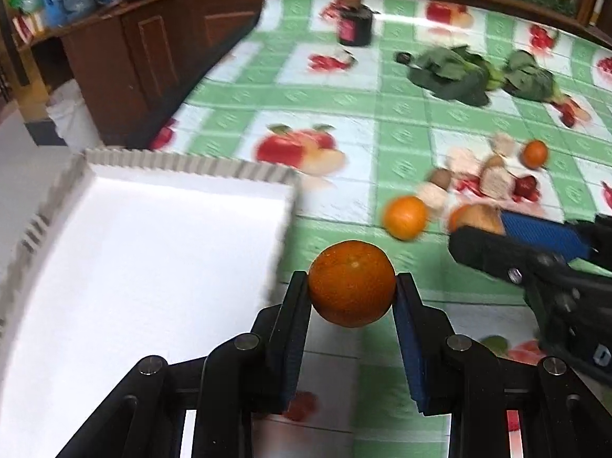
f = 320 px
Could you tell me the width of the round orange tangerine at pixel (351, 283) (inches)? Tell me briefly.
Maybe 1.2 inches.

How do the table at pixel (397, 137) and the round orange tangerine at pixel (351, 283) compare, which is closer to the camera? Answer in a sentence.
It looks like the round orange tangerine is nearer.

